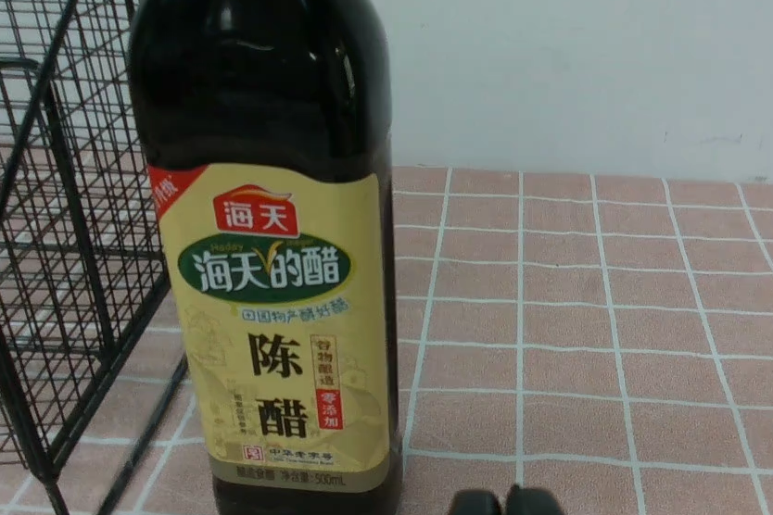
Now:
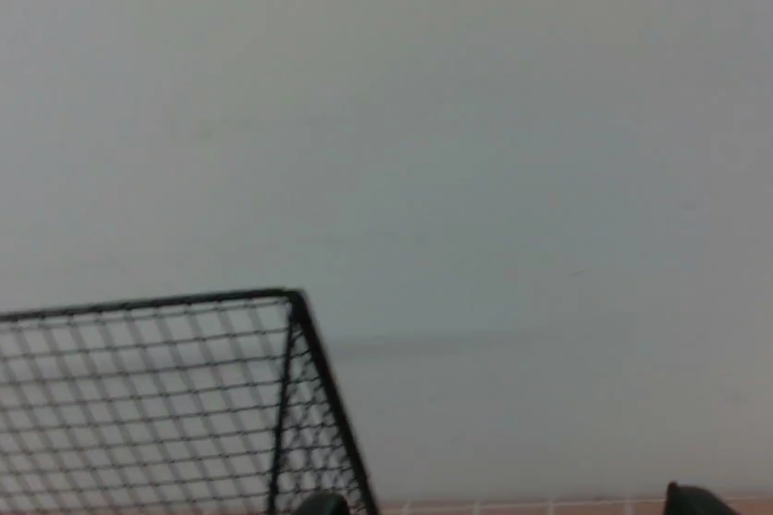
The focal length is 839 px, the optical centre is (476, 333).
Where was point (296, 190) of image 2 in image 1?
out of view
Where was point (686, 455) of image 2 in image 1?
[512, 122]
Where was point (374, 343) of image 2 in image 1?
out of view
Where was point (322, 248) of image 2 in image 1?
out of view
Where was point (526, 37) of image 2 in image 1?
out of view
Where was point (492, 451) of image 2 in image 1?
hidden
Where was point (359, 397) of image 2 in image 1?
hidden
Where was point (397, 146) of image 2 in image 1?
out of view
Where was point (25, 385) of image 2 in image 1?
out of view
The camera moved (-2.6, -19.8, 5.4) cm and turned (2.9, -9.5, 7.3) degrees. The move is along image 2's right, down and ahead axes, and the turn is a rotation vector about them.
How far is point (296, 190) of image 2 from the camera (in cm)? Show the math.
Match in image 1: out of view, so can't triangulate
Depth by eye ≈ 43.7 cm
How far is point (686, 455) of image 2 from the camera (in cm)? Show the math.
Match in image 1: (512, 122)
Lens distortion: small
With the camera's turn undone = (512, 122) rotated by (-2.9, 9.5, -7.3) degrees = (627, 151)
Parallax in y = 151 − 455 = -304 px
Pixels from centre = 151 − 333 = -182 px
Depth = (focal length × move down − pixels from centre × move ahead) / parallax = (839 × (-19.8) − (-182) × 5.4) / (-304) = (-16612.2 − (-982.8)) / (-304) = -15629.4 / (-304) = 51.4 cm
